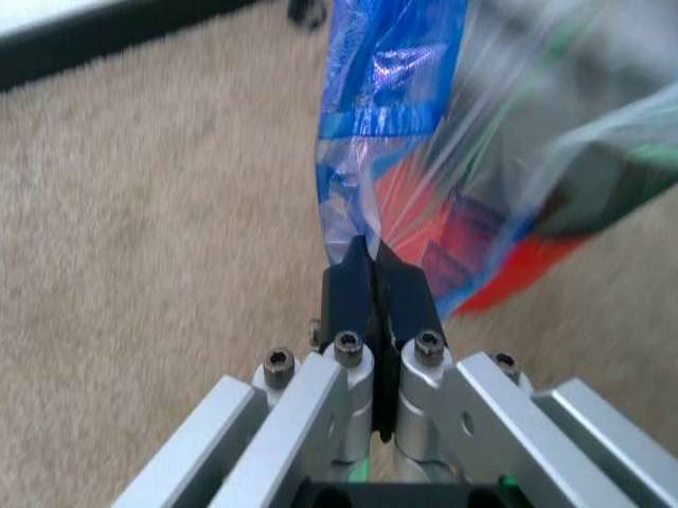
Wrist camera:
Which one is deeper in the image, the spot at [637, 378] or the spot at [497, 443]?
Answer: I think the spot at [637, 378].
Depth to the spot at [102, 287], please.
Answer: The spot at [102, 287] sits about 35 cm away.
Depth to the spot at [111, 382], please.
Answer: The camera is 32 cm from the spot at [111, 382].
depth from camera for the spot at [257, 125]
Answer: Its depth is about 42 cm.
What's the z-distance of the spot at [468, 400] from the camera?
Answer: Around 7 cm.
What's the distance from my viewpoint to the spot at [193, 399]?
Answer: Around 32 cm.
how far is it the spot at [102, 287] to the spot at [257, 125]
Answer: That's roughly 22 cm.
